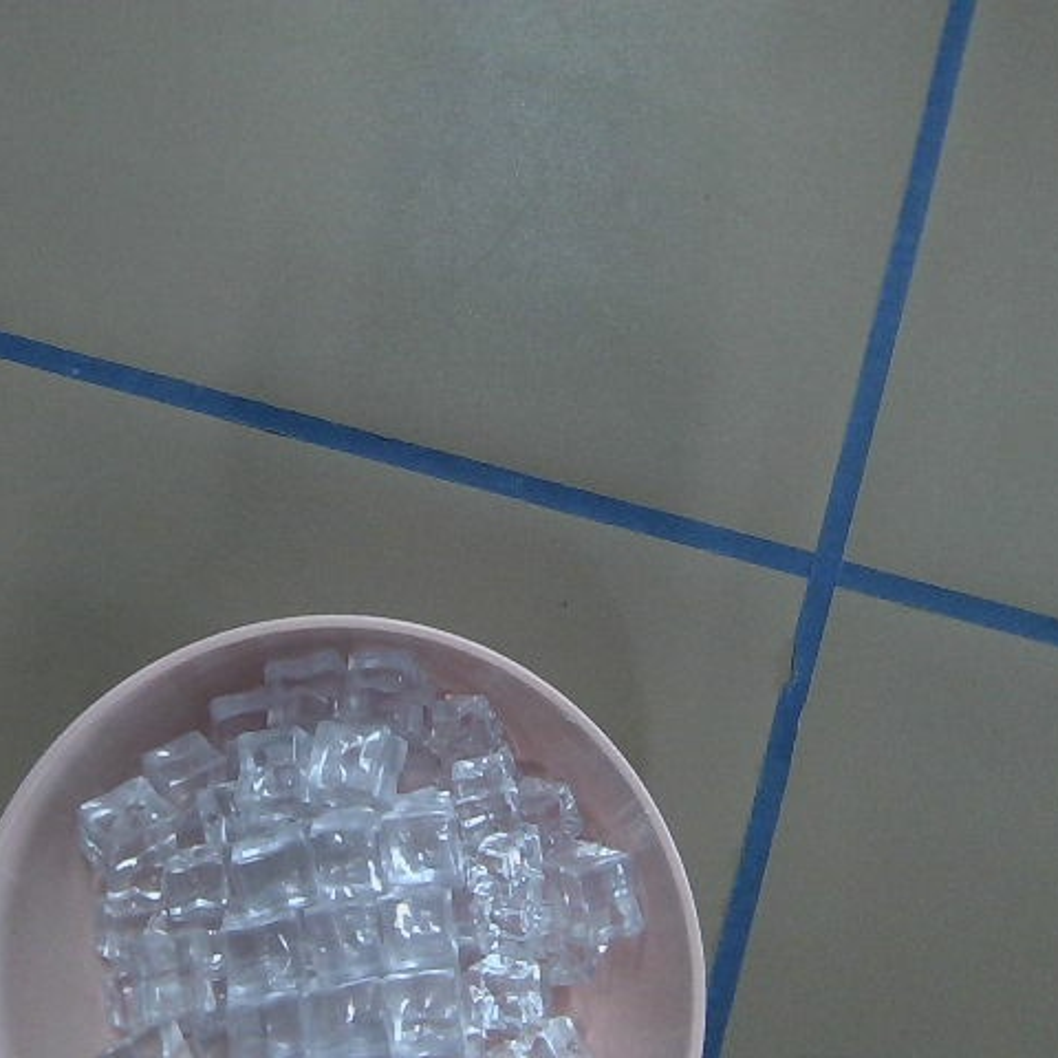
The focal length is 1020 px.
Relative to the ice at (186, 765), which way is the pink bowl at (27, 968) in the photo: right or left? left
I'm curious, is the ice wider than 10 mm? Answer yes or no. yes
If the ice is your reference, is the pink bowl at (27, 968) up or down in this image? down
